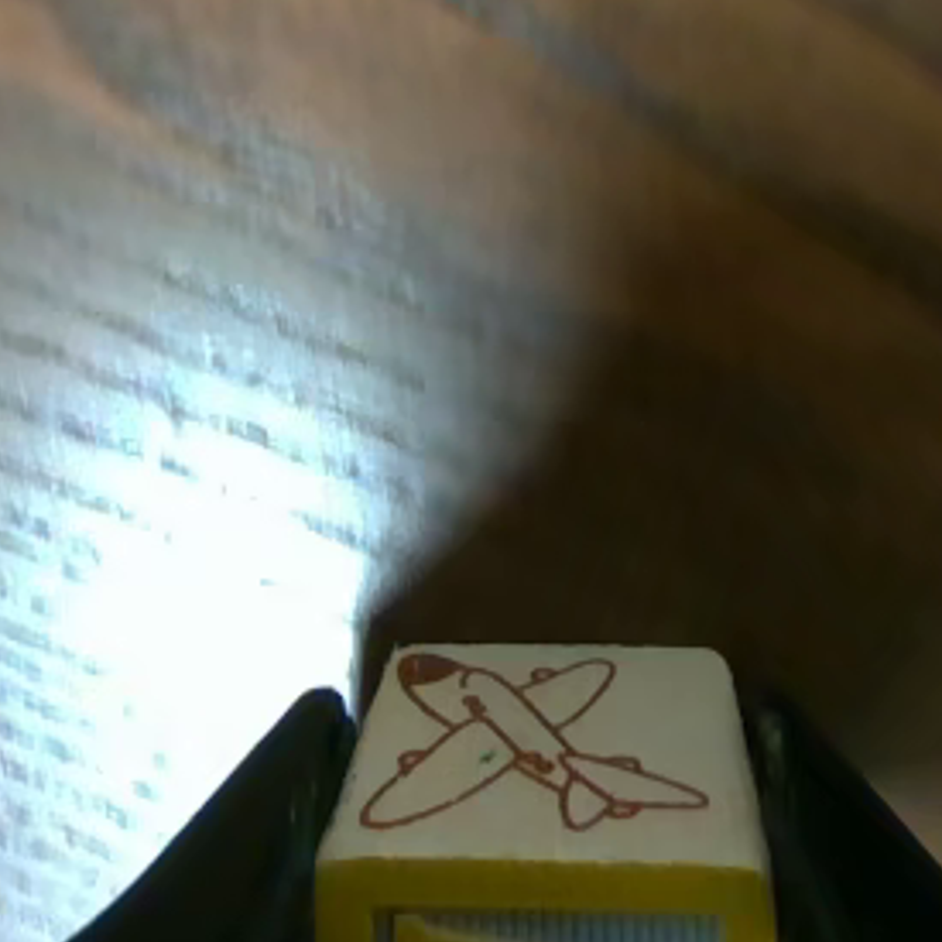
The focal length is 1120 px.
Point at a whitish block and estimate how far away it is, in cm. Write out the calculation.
Pixel: (546, 861)
Edges: (333, 822), (758, 822)
Apparent size = 758 − 333 = 425 px
Real size ≈ 2.9 cm
Depth = focal length × real size / apparent size = 1120 × 2.9 / 425 = 7.6 cm
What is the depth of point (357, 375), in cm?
9.5
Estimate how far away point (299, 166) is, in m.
0.092
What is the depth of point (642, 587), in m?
0.097
